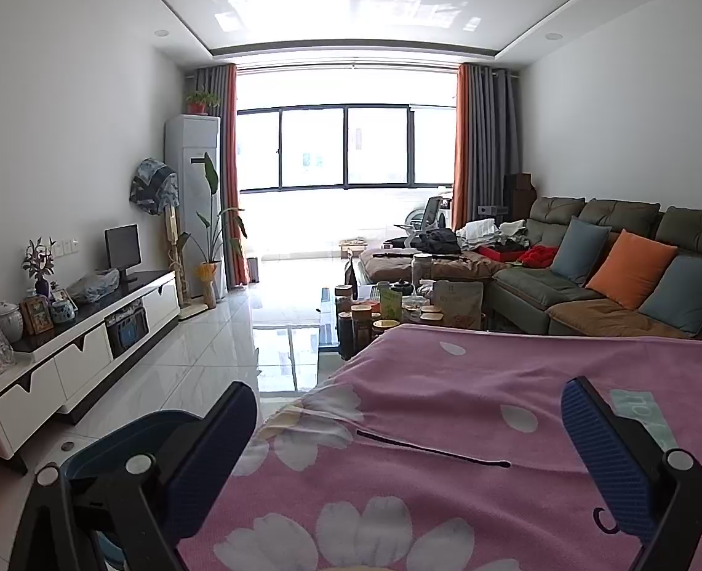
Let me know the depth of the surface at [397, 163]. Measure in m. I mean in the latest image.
4.94
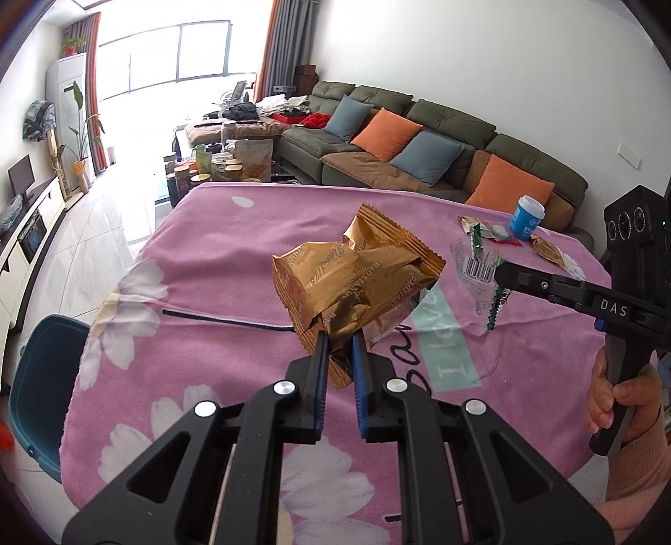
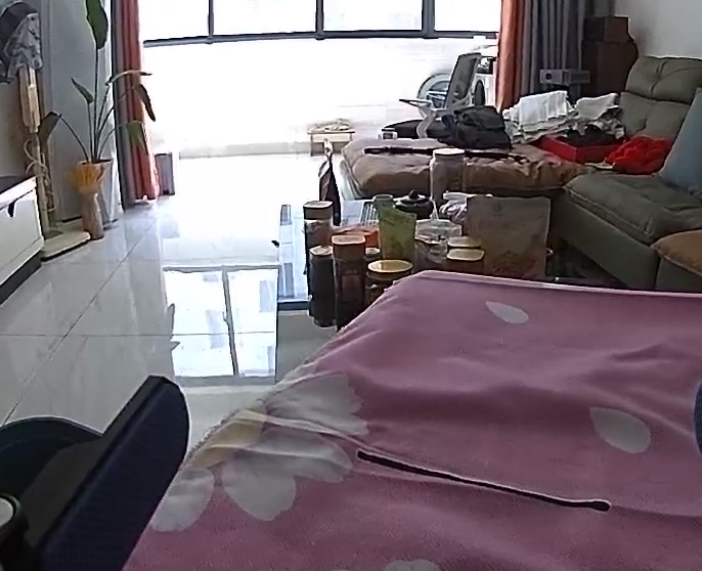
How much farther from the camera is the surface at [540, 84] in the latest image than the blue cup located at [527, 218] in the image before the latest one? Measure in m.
3.09
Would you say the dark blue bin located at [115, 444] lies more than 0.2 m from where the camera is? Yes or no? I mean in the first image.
yes
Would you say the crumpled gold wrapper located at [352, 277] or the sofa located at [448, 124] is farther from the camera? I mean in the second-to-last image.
sofa
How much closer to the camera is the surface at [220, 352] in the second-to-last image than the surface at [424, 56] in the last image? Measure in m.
4.64
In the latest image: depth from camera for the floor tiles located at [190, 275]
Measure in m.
2.63
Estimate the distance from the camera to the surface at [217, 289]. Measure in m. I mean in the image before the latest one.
0.21
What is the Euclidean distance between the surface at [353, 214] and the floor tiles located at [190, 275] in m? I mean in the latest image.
1.10
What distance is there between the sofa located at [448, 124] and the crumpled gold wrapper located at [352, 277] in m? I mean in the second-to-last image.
1.80
